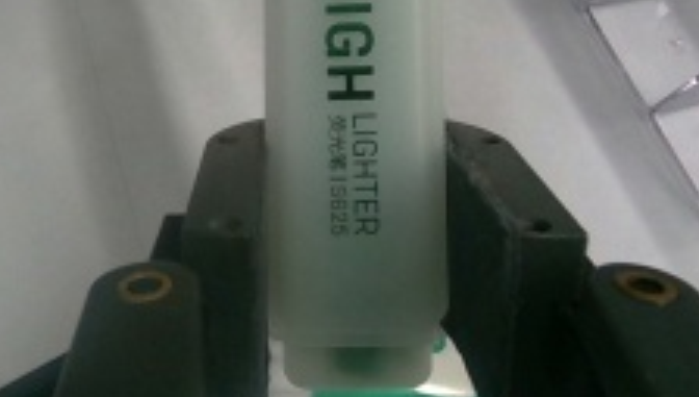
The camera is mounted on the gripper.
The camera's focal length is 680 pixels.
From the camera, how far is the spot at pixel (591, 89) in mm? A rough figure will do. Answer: 217
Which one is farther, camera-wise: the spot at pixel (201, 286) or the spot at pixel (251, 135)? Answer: spot at pixel (251, 135)
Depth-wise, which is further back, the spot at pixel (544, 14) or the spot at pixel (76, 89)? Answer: spot at pixel (544, 14)
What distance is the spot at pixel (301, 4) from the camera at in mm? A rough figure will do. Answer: 86
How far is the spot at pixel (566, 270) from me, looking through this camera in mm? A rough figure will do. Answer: 76
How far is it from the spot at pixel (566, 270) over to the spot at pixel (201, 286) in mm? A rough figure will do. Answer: 39
